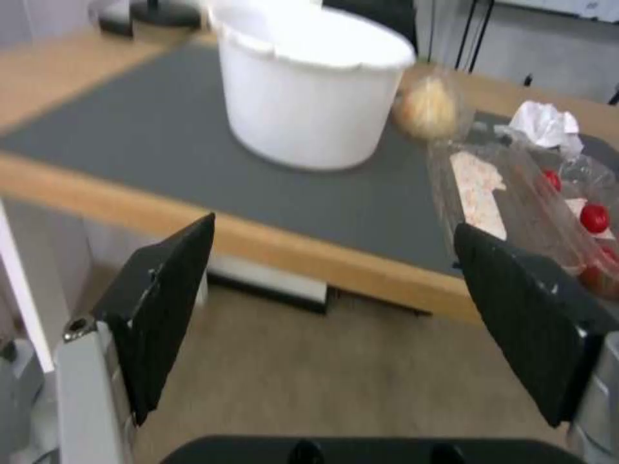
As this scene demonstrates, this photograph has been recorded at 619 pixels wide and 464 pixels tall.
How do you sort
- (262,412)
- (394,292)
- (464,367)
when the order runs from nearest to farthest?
1. (394,292)
2. (262,412)
3. (464,367)

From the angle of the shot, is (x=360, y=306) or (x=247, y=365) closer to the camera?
(x=247, y=365)

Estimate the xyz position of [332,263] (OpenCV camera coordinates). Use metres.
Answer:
(0.019, 0.017, 0.249)

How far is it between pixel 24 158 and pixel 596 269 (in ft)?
1.579

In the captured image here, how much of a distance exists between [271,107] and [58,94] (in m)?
0.257

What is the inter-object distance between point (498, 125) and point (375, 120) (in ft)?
0.915

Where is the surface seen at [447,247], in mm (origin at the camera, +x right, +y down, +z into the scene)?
(123, 9, 278)

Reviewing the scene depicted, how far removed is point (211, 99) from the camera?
403 millimetres

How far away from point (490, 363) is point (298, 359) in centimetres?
76.6

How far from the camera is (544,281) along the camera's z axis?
8.4 cm

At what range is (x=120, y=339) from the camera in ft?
0.236

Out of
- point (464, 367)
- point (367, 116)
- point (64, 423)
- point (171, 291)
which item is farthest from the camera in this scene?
point (464, 367)

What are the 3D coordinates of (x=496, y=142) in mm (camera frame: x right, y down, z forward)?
(273, -100, 454)

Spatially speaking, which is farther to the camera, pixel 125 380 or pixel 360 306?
pixel 360 306

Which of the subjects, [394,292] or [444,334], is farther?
[444,334]

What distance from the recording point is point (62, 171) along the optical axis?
0.259 m

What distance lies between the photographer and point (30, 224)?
1.088ft

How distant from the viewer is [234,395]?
1.030 m

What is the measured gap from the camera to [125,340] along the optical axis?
0.235 ft

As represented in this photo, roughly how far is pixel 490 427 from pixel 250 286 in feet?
3.124

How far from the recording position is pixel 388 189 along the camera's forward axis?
0.329 m

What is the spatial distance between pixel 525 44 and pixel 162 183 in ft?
11.394

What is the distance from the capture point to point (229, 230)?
25.0 centimetres
